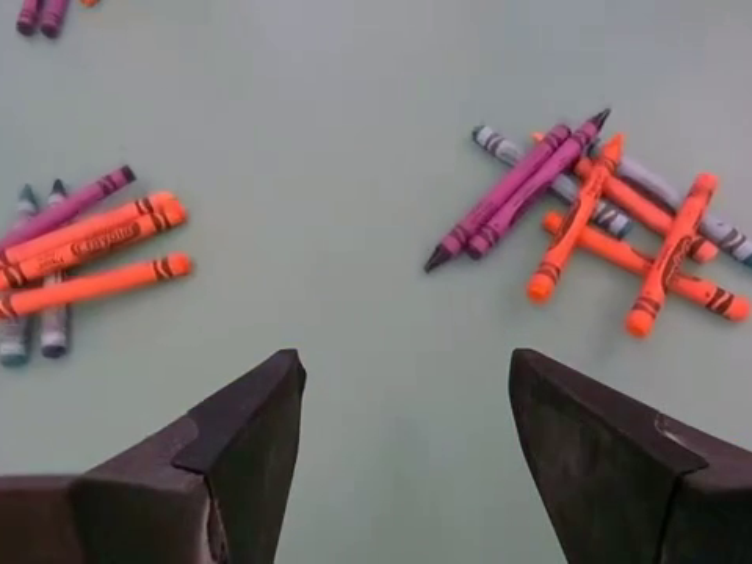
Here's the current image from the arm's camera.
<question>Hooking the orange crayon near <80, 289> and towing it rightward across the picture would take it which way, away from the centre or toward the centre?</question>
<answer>toward the centre</answer>
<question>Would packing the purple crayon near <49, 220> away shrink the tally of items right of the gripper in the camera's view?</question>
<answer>no</answer>
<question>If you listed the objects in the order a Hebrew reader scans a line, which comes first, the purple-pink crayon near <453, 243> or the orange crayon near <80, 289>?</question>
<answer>the purple-pink crayon</answer>
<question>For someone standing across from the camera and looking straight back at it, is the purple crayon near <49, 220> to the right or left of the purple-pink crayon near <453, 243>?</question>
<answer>right</answer>
